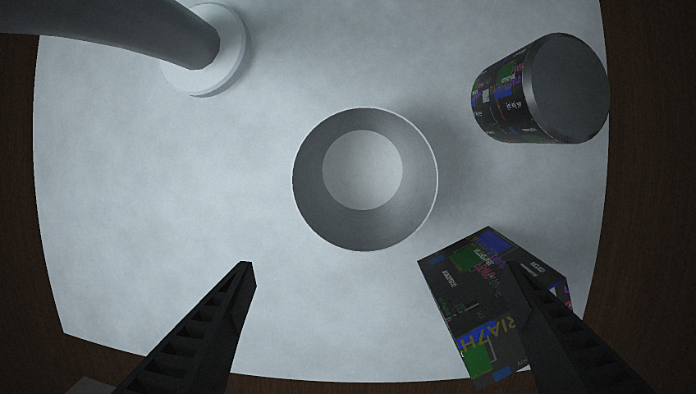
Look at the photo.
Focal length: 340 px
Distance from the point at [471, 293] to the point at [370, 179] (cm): 13.2
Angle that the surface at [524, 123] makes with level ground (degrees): 90
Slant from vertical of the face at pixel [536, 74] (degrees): 90
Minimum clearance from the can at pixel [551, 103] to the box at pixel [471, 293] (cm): 7.8
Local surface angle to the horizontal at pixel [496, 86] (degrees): 90
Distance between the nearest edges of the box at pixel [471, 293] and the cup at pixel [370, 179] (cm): 5.2
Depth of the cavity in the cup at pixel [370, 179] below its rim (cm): 8.9
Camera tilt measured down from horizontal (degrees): 81
